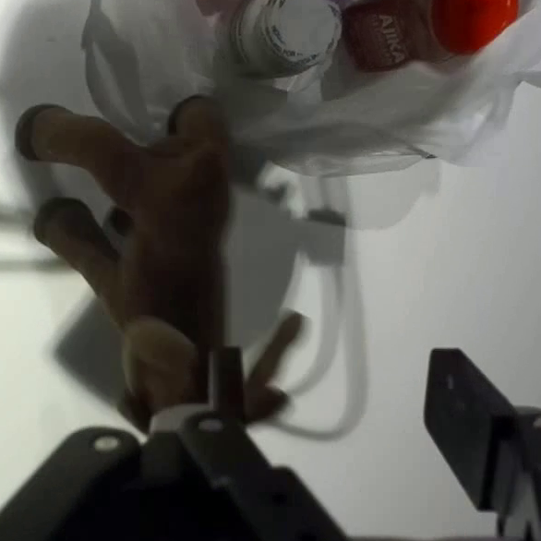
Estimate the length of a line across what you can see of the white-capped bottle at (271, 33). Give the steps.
True size ≈ 6.3 cm
Edges: (230, 45), (340, 15)
Size in pixels = √((340 - 230)² + (45 - 15)²) = 114 px
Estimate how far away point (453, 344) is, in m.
0.532
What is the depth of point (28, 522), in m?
0.097
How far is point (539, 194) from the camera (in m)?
0.522
